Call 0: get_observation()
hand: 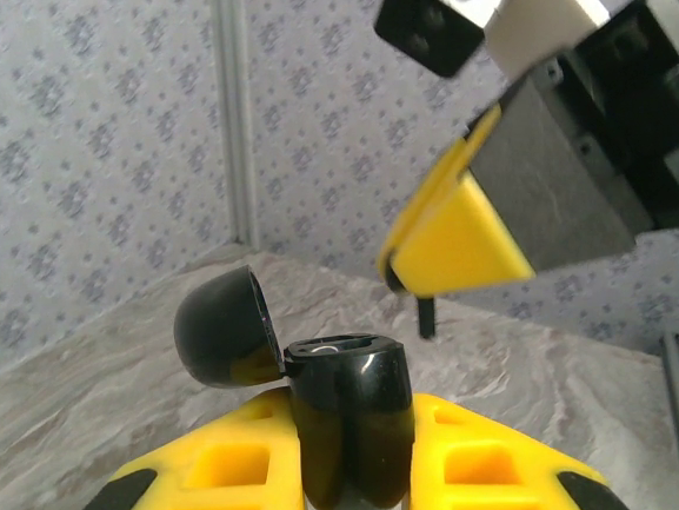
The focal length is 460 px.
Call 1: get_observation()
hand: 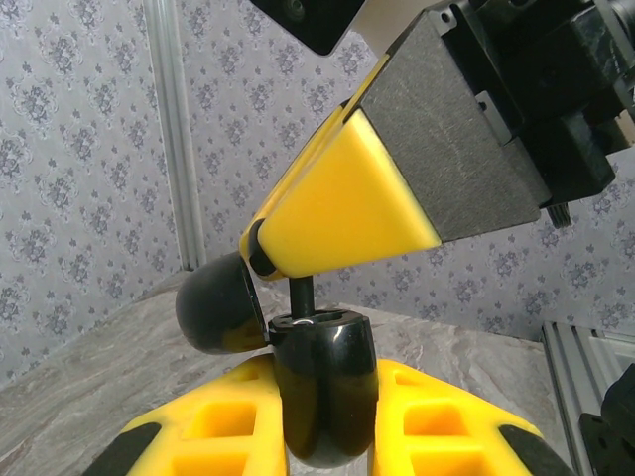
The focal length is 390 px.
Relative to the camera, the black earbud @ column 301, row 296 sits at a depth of 9.7 centimeters.
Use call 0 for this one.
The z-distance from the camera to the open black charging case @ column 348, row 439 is 6.9 centimeters.
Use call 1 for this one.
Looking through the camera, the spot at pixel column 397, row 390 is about 7.3 centimeters away.
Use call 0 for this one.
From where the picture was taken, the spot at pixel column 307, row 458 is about 7.3 centimeters away.
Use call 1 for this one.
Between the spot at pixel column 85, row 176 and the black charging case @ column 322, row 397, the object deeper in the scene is the spot at pixel column 85, row 176.
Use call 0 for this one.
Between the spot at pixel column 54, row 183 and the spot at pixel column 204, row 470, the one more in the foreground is the spot at pixel column 204, row 470.
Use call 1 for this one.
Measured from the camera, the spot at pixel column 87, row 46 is 60.7 centimeters away.
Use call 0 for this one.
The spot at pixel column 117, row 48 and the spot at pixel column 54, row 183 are 19.8 centimeters apart.
